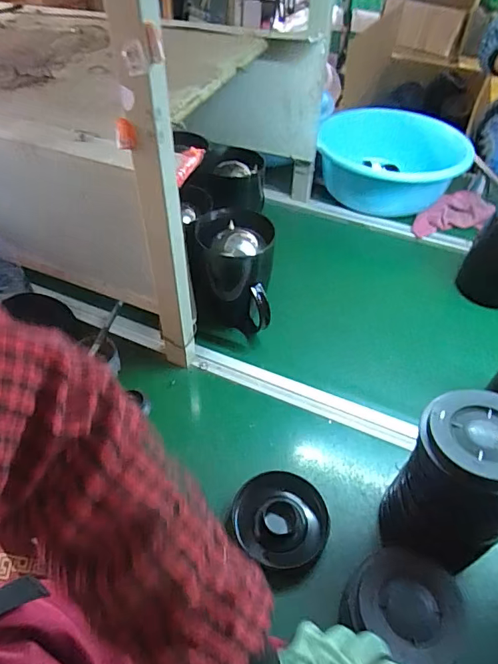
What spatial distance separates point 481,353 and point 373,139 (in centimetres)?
73.7

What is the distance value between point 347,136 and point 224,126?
390 millimetres

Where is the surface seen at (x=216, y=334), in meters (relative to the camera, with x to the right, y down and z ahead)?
(-0.060, 0.006, 0.843)

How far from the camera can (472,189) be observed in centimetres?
118.2

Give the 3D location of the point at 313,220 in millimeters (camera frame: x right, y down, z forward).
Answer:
(158, -272, 1115)

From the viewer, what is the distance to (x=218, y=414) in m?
0.72

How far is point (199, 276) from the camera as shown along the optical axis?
2.737ft

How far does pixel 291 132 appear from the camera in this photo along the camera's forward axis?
101.1 cm

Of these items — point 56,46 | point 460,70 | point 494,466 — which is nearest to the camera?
point 494,466

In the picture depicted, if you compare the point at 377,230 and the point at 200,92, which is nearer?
the point at 200,92

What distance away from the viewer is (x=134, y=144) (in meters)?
0.51

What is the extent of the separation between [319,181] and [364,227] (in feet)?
0.51

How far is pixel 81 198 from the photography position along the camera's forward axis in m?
0.67

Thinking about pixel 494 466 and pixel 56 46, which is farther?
pixel 56 46

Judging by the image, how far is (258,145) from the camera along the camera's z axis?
1.03 m

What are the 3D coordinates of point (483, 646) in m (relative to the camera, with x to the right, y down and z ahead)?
(0.262, 0.352, 0.511)

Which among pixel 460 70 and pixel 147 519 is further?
pixel 460 70

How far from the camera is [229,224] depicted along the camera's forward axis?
0.76 metres

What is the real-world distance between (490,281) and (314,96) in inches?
20.25

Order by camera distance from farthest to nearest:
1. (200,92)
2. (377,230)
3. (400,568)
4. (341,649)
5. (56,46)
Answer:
(377,230), (56,46), (200,92), (400,568), (341,649)

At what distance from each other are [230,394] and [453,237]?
0.67m

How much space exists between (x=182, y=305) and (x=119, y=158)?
0.717ft

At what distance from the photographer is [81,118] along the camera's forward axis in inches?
26.68
